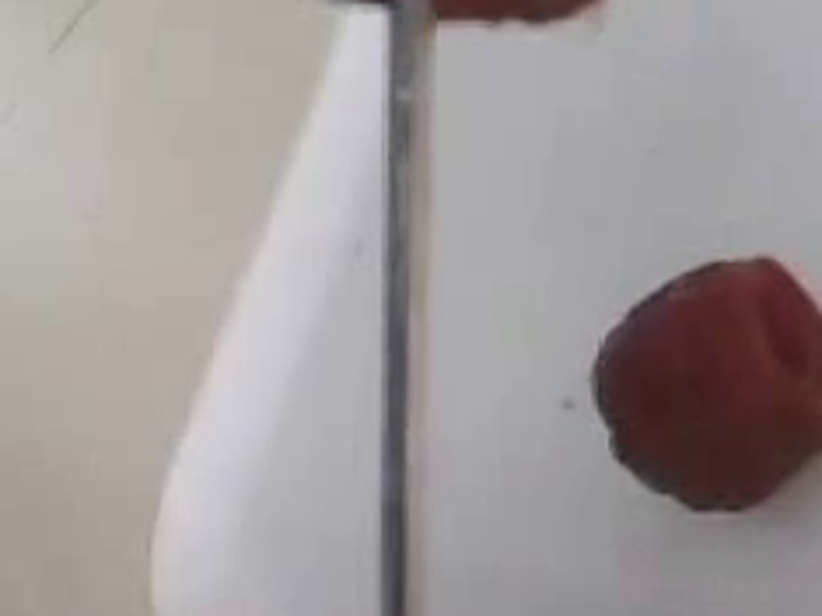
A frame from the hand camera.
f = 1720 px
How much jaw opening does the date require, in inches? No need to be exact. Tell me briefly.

The date: about 1 inch.

